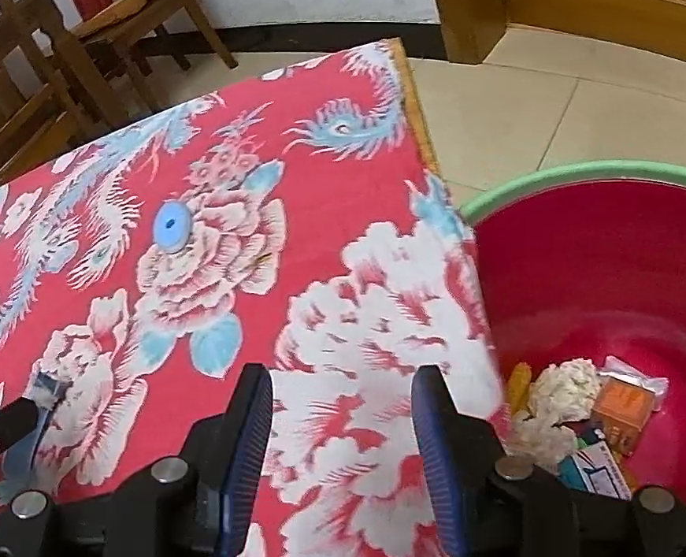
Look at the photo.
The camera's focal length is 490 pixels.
delta depth the spot at pixel (317, 88) vs the spot at pixel (125, 489)? I need it in cm. Number only. 30.8
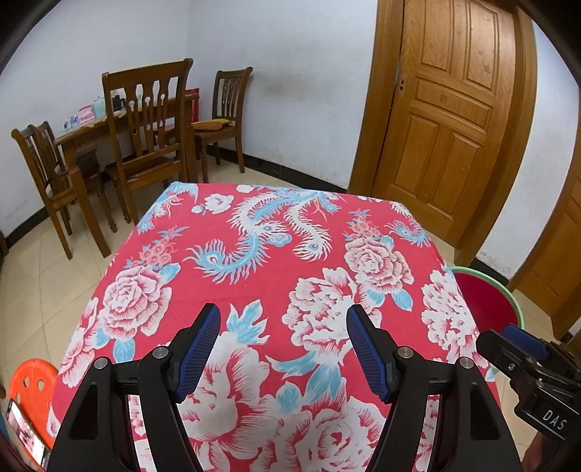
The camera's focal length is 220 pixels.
delta depth the spot at pixel (235, 103) vs the spot at pixel (388, 343)? I need it in cm. Number only. 139.4
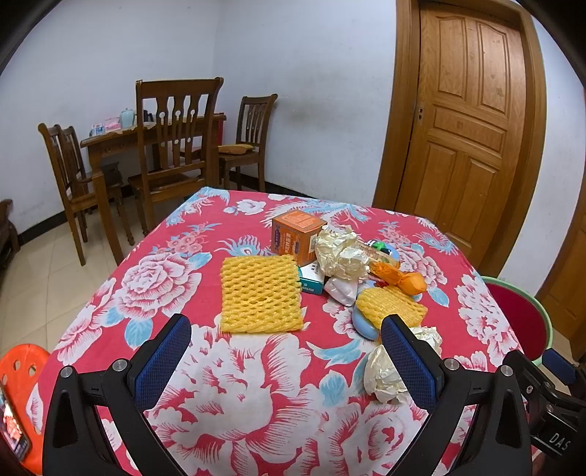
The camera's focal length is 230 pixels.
delta depth the spot at pixel (343, 198) vs the spot at pixel (298, 356)? I need it in cm. Number only. 138.3
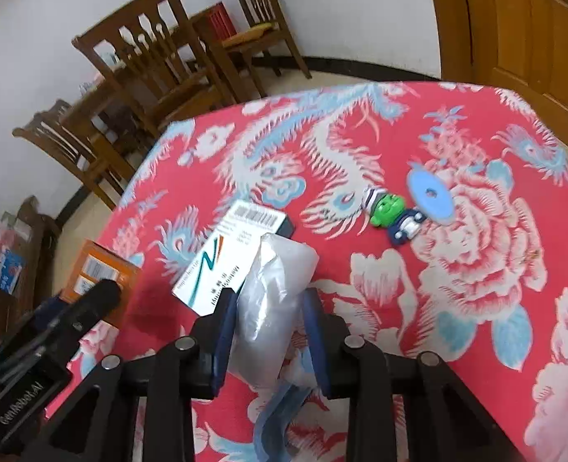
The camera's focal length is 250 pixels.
delta depth the spot at pixel (267, 21) vs the spot at pixel (344, 145)? I need it in cm. Number only. 103.2
